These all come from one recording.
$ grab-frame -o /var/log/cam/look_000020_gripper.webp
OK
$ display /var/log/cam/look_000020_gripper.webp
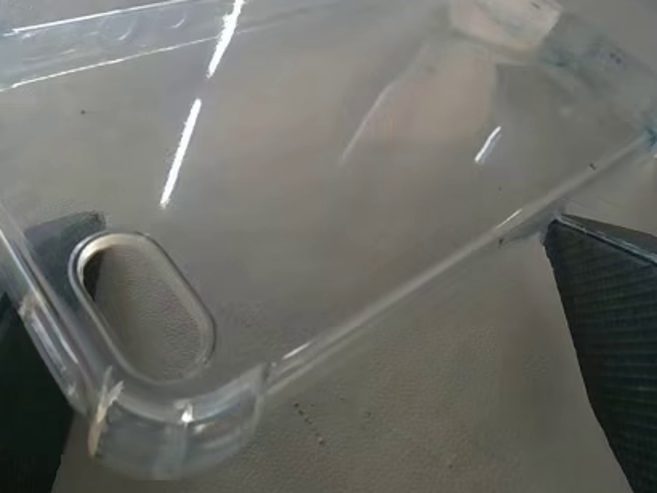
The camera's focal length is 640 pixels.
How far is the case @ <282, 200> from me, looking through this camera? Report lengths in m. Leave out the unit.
0.11

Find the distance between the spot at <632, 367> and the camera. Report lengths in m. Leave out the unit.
0.08

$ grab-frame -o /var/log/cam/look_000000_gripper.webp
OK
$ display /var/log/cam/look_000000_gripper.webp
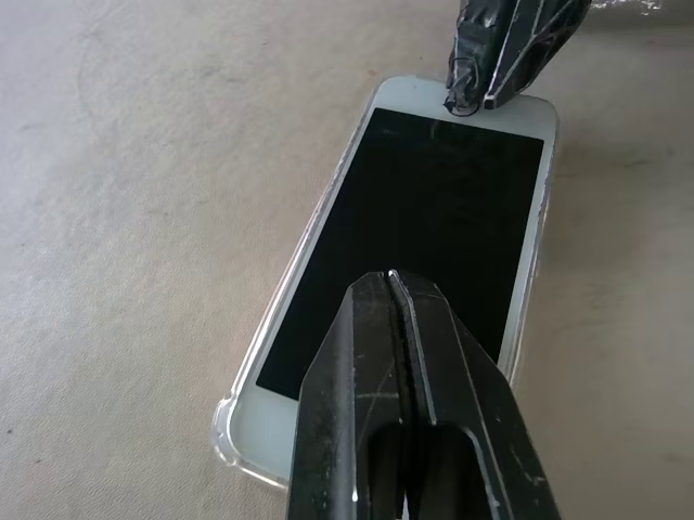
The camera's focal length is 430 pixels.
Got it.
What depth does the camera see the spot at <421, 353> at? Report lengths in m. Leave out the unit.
0.06

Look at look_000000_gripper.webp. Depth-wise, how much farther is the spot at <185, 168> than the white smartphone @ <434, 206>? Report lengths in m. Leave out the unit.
0.02

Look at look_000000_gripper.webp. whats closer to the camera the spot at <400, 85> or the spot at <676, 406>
spot at <676, 406>

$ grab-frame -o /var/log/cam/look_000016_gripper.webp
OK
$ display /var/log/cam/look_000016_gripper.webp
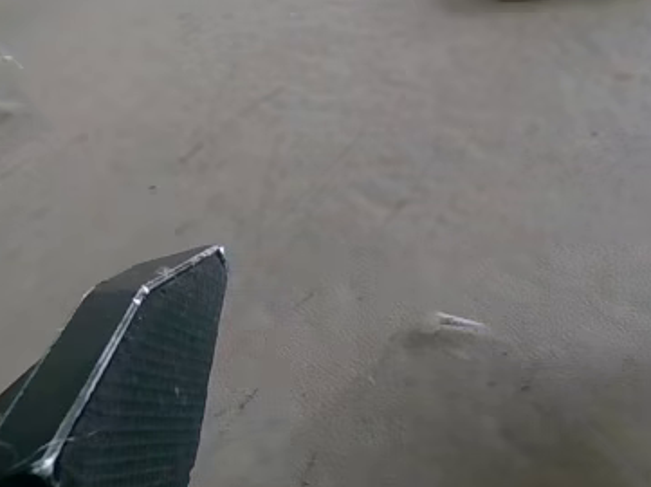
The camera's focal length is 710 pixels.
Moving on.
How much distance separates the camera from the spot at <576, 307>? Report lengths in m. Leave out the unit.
0.11

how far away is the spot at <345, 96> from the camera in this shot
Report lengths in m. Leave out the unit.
0.16

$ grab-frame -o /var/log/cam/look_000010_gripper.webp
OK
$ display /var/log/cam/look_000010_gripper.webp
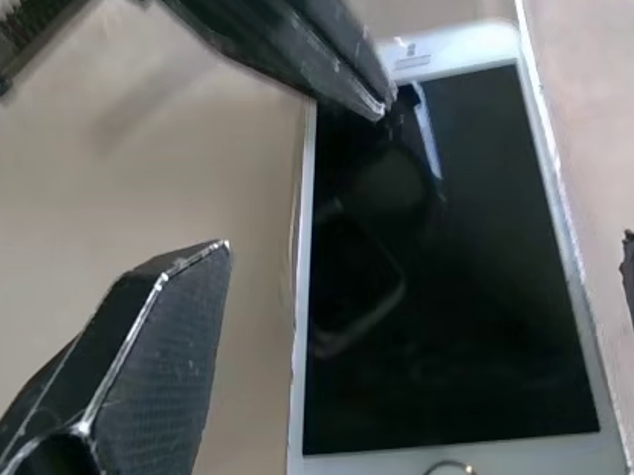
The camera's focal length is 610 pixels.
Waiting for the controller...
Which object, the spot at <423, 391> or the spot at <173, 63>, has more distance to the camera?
spot at <173, 63>

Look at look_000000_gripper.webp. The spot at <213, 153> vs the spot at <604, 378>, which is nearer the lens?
spot at <604, 378>

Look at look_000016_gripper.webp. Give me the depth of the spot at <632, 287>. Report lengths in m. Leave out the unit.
0.12

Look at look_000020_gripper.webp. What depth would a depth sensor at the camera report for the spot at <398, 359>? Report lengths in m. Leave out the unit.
0.10

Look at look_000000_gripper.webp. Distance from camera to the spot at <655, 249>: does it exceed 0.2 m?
no

